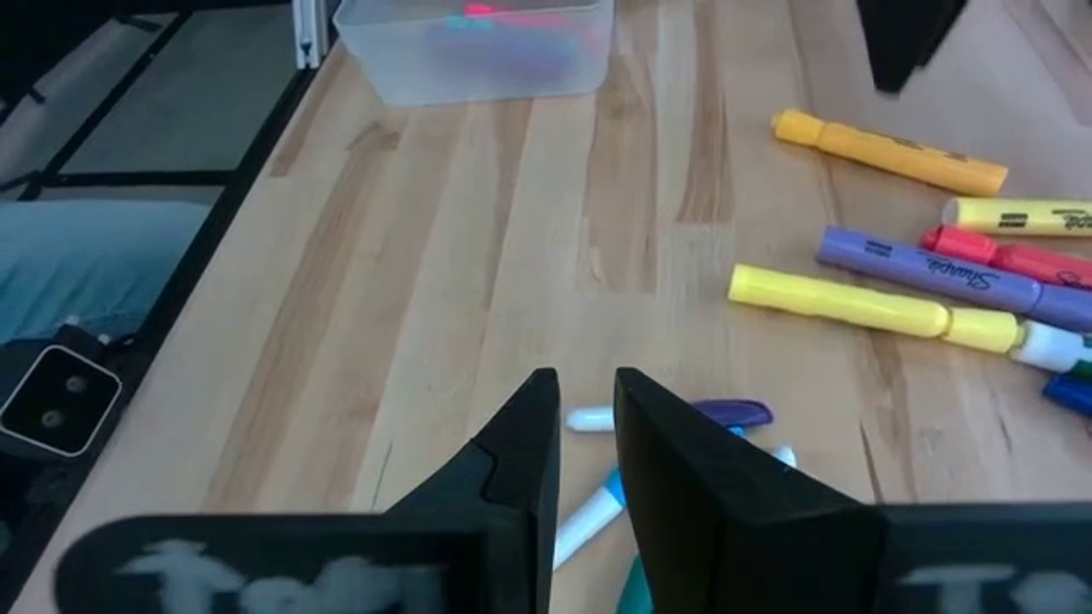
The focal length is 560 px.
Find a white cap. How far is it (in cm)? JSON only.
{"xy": [1051, 348], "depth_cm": 23.1}
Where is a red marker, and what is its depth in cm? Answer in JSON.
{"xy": [1060, 270], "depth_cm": 25.2}
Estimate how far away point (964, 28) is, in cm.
37.9
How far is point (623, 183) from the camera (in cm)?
33.8
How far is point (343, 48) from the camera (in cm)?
46.5
